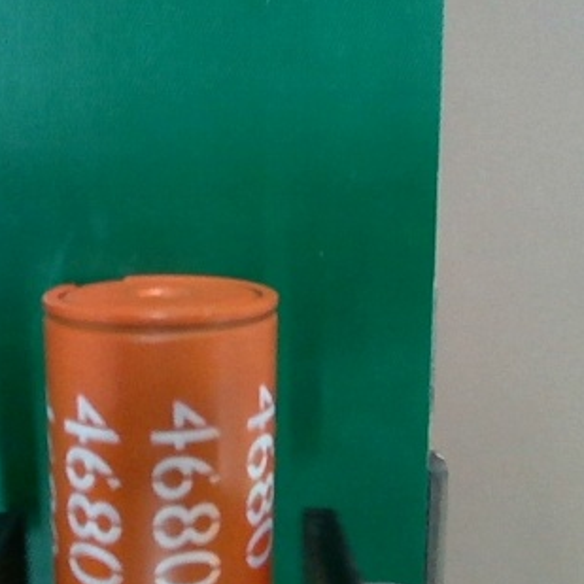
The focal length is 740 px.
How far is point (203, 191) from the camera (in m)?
0.160
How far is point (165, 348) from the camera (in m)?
0.113
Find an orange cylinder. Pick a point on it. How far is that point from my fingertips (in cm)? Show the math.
Where the fingertips would meet: pixel (166, 546), depth ≈ 16.4 cm
Orange cylinder: pixel (161, 363), depth ≈ 11.3 cm
Forward = object depth − fingertip depth = 11.3 − 16.4 = -5.1 cm
Right of the fingertips ≈ 0.3 cm
Down from the fingertips ≈ -4.8 cm
Distance = √(forward² + right² + down²) = √((-5.1)² + 0.3² + (-4.8)²) = 7.0 cm
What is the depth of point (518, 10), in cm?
25.0
